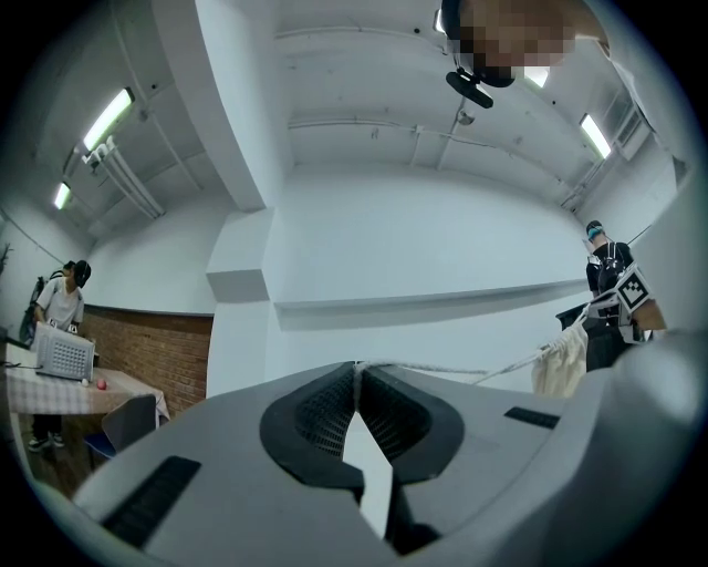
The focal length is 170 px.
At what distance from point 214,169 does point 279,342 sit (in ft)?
7.15

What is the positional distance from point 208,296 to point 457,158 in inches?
119.31

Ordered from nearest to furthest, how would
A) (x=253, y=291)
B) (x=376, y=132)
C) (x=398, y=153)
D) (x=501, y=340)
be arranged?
1. (x=253, y=291)
2. (x=501, y=340)
3. (x=376, y=132)
4. (x=398, y=153)

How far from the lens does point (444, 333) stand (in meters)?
1.09

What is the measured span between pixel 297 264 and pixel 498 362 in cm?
170.5

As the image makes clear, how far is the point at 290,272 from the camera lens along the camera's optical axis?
1.10m

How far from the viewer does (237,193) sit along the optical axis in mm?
955

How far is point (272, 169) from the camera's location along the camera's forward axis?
115.1 centimetres

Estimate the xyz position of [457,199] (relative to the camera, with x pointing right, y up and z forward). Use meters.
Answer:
(1.130, 0.876, 1.523)

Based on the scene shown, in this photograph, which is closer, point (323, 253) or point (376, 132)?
point (323, 253)

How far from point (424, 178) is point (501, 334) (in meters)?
1.77

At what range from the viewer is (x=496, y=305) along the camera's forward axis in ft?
3.88

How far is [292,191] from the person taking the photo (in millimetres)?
1493

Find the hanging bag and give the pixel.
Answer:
[562,356]

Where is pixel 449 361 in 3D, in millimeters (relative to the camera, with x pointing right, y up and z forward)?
(679, -562, 1005)

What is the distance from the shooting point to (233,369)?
2.602 feet

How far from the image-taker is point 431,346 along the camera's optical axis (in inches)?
41.60

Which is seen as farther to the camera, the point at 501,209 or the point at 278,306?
the point at 501,209
